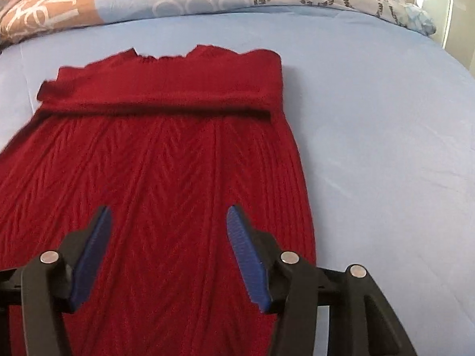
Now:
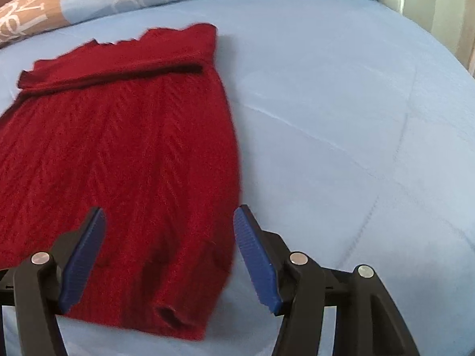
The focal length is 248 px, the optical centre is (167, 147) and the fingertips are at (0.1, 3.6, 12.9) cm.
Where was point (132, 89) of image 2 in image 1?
[182, 131]
